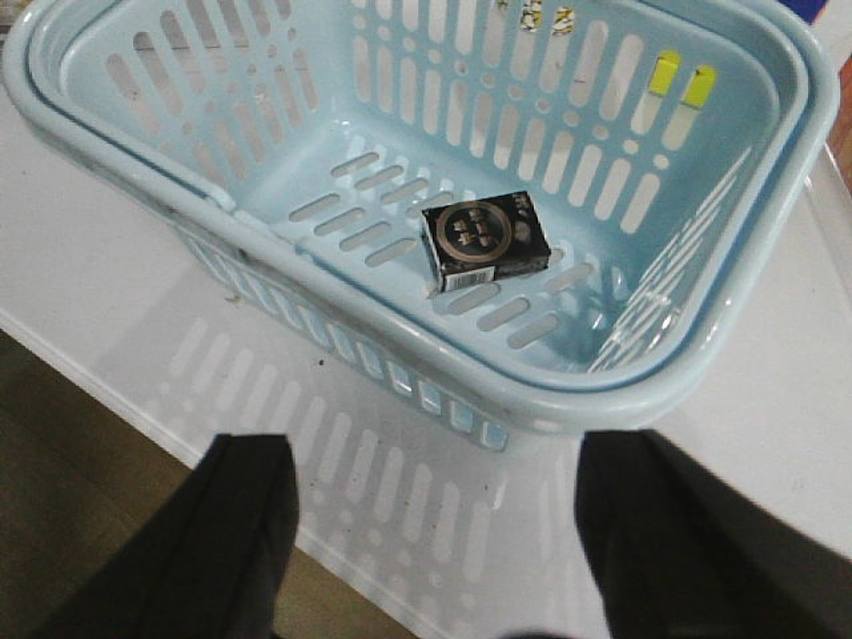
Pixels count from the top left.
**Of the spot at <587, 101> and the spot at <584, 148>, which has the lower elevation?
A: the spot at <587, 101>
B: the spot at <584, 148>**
B

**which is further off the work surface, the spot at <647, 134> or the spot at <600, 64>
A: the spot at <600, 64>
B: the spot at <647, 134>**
A

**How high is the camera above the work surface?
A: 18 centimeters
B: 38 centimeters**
B

